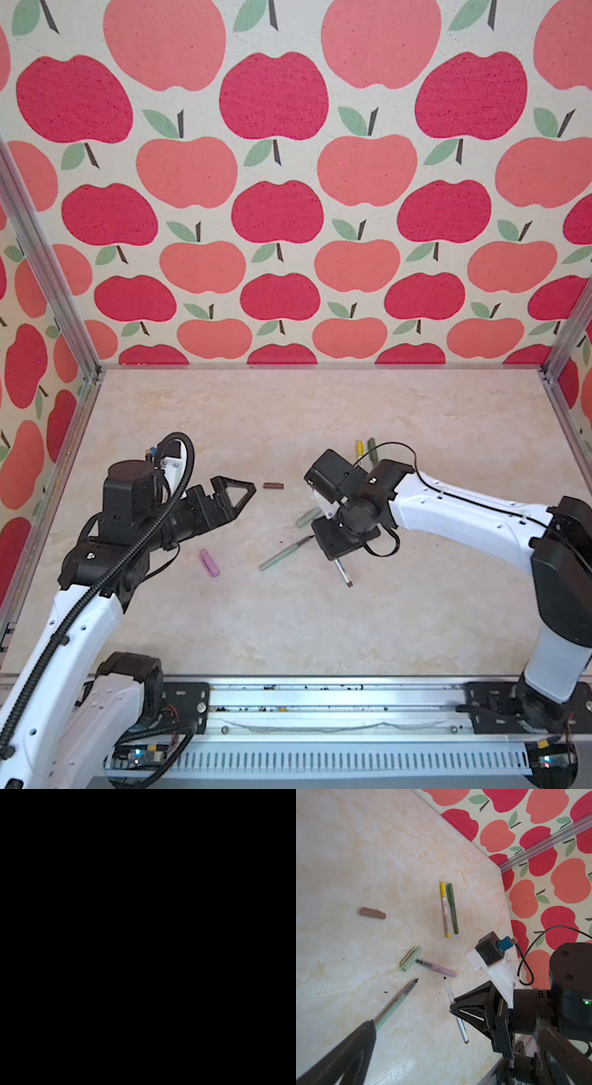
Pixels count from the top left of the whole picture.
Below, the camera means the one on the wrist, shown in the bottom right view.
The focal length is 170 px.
lateral correction for the yellow-capped pen seen at [444, 909]: 2.2 cm left
the yellow-capped pen seen at [444, 909] ahead of fingertips along the gripper's pointing direction: 35.2 cm
